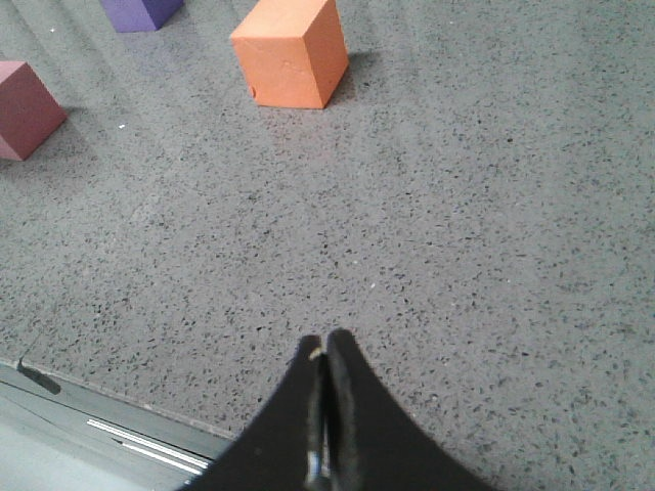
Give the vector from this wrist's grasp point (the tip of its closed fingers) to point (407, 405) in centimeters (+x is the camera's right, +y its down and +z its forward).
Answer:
(3.1, 4.0, 9.4)

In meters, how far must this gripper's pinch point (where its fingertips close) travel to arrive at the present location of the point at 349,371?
0.03

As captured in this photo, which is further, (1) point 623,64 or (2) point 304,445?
(1) point 623,64

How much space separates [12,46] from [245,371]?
0.62 metres

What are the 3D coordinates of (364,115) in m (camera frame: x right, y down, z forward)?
(0.023, -0.084, 0.352)

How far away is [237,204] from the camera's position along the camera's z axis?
32.6 centimetres

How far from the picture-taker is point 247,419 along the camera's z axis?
226 millimetres

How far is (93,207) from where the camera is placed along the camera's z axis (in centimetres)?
36.5

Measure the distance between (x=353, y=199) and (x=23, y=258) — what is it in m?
0.23

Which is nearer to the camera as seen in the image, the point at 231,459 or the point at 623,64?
the point at 231,459

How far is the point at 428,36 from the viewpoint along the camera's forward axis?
39.5 cm

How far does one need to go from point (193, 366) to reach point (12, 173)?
0.29 meters

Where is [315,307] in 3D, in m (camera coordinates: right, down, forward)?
(-0.008, 0.037, 0.256)

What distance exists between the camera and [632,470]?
17.6cm

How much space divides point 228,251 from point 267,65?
0.15 meters

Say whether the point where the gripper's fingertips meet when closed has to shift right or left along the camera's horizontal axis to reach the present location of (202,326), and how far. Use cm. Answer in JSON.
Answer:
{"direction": "left", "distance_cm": 7.0}

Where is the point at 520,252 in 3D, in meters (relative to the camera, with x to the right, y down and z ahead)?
(0.092, 0.008, 0.246)

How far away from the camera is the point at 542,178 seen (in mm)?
272

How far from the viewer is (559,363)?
0.677ft

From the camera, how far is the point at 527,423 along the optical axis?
7.67 inches

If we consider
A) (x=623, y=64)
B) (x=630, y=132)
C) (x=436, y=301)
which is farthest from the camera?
(x=623, y=64)

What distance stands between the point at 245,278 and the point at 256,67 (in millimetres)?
170

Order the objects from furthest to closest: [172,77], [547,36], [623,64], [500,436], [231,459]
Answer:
1. [172,77]
2. [547,36]
3. [623,64]
4. [500,436]
5. [231,459]

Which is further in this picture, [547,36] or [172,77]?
[172,77]

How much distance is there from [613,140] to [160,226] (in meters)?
0.28

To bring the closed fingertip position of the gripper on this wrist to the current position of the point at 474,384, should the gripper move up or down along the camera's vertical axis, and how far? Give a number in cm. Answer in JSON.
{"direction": "down", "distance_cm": 3.0}

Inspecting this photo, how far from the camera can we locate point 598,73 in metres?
0.31
